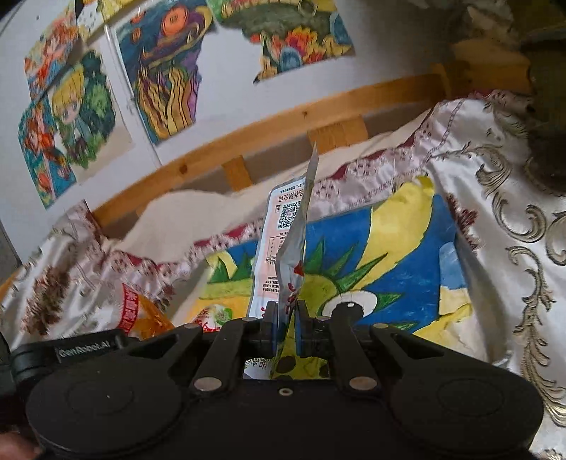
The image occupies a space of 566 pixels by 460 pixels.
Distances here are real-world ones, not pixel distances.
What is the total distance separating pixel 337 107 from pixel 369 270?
338mm

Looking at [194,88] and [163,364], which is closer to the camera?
[163,364]

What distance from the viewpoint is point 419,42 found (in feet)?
1.309

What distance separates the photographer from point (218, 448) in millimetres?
37

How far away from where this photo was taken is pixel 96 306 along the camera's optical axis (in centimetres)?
35.6

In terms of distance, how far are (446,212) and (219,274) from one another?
31.6 cm

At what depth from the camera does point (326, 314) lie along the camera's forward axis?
0.237 metres

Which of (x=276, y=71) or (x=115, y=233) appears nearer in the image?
(x=276, y=71)

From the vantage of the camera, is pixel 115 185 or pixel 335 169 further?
pixel 115 185

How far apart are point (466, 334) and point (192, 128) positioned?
59.9 centimetres

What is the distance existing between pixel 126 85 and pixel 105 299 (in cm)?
49.2

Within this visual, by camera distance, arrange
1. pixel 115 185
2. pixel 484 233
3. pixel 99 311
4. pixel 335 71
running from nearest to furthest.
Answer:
pixel 484 233
pixel 99 311
pixel 335 71
pixel 115 185

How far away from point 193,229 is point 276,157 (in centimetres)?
21.2

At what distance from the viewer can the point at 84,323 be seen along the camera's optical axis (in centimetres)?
32.5

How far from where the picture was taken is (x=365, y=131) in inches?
18.13

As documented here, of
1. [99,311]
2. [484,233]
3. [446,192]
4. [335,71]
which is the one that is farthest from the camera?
[335,71]

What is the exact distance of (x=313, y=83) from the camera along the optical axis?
0.475 meters

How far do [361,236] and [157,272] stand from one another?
366 mm

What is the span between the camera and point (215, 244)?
440mm

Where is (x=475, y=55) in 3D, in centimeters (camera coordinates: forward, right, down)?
(30.0, 35.6, -35.6)

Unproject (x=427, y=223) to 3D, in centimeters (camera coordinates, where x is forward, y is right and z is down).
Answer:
(25.0, 14.8, -2.2)

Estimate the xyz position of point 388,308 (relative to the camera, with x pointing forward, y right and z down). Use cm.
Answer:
(20.6, 8.5, 5.3)

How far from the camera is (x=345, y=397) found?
5.2cm
